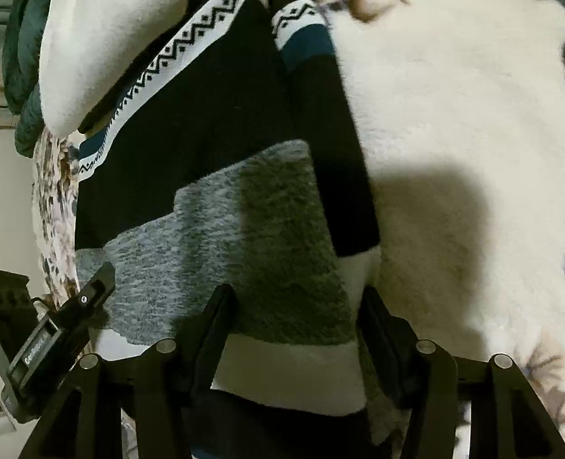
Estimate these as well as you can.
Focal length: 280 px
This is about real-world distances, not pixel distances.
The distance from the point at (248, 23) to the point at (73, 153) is 0.423 meters.
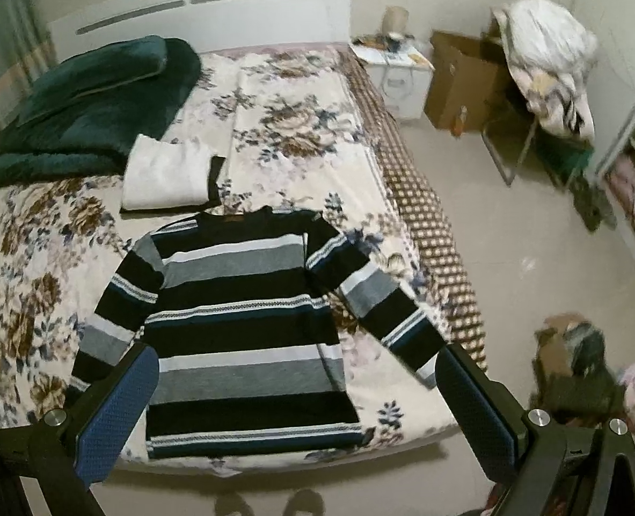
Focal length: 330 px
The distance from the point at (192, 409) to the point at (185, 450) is 0.089 meters.
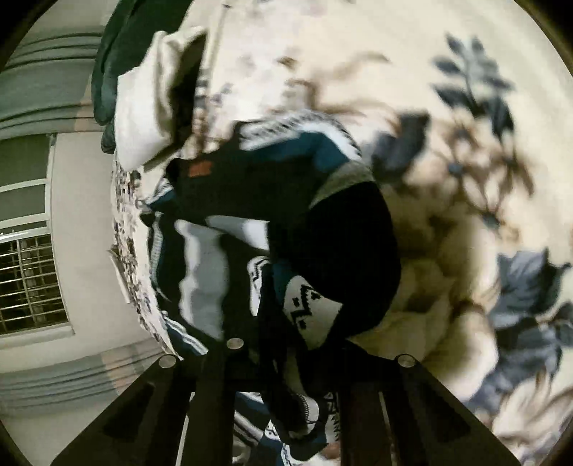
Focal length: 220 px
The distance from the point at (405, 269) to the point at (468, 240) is 0.048 meters.
